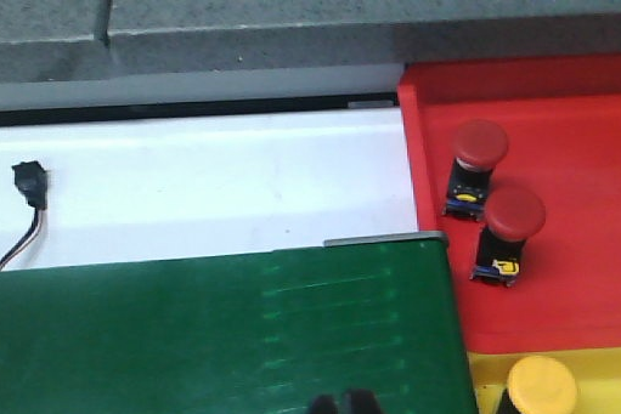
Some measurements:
the red button located at <480, 139> grasp width (millimetres): 35
